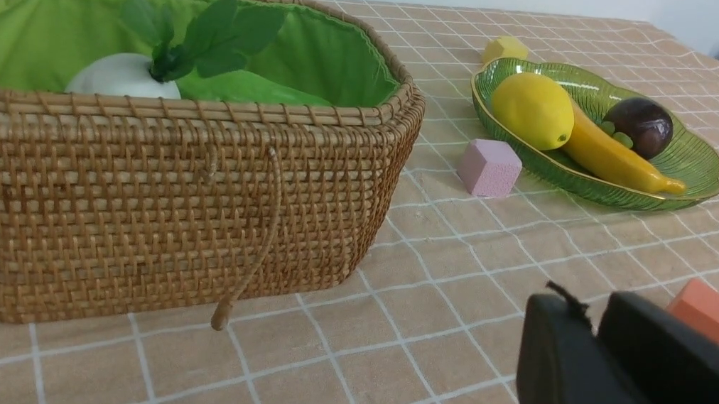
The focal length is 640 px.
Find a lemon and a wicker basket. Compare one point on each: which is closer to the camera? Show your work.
Lemon: at (530, 101), depth ≈ 57.9 cm
Wicker basket: at (107, 206), depth ≈ 30.2 cm
Comparison: 30.2 < 57.9
Answer: wicker basket
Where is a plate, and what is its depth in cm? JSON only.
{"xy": [688, 161], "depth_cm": 62.5}
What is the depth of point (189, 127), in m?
0.30
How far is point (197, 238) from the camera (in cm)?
33.2
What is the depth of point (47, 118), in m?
0.27
